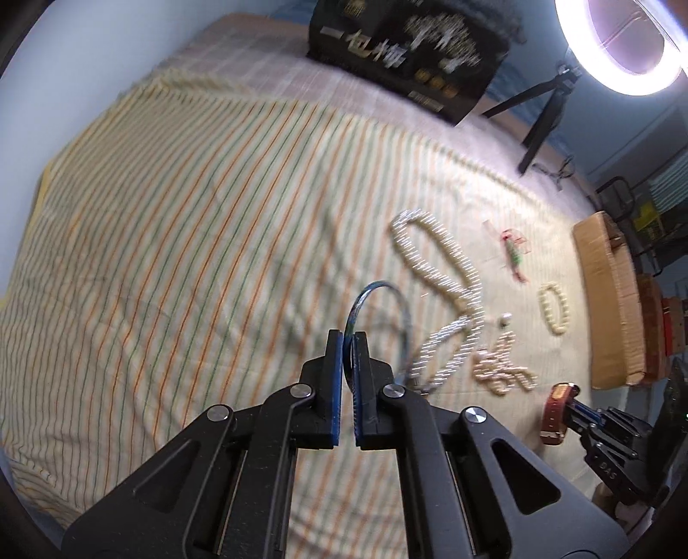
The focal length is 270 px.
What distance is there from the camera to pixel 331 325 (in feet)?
0.533

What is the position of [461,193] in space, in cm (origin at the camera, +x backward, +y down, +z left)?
(-24.1, -7.8, -11.8)

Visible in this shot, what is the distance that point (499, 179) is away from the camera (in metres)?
0.272

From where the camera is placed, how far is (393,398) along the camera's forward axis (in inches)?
2.68

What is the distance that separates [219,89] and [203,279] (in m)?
0.204

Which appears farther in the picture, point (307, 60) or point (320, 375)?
point (307, 60)

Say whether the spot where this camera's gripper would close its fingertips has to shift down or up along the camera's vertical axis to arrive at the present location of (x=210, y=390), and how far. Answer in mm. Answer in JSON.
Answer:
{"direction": "down", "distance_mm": 35}

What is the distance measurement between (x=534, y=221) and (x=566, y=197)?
0.214m

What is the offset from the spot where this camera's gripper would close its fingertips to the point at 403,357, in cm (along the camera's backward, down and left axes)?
(-3.7, 2.3, -4.0)

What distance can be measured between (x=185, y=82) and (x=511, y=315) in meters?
0.398

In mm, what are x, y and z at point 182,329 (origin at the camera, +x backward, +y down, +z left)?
(-135, 35, 97)

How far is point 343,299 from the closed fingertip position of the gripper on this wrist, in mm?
43

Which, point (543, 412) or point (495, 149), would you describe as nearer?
point (543, 412)

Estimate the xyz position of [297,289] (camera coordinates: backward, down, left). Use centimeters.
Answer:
(-16.4, 1.1, 2.9)

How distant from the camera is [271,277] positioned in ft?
0.530

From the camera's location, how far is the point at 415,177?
22.8 cm

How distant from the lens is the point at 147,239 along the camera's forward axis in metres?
0.142

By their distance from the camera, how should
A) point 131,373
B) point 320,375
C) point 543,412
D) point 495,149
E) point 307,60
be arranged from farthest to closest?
1. point 495,149
2. point 307,60
3. point 543,412
4. point 131,373
5. point 320,375

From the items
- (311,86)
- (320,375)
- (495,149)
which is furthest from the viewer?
(495,149)

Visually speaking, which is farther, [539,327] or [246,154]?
[539,327]

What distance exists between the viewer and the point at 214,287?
149 millimetres

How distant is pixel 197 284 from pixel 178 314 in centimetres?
2.3

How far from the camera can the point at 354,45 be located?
0.238m

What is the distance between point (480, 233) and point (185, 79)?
345 millimetres

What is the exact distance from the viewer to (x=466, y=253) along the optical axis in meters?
0.216

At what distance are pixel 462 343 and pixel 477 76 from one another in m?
0.305

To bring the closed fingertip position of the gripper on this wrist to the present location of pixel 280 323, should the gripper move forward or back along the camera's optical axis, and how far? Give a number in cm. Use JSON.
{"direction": "forward", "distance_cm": 2.3}
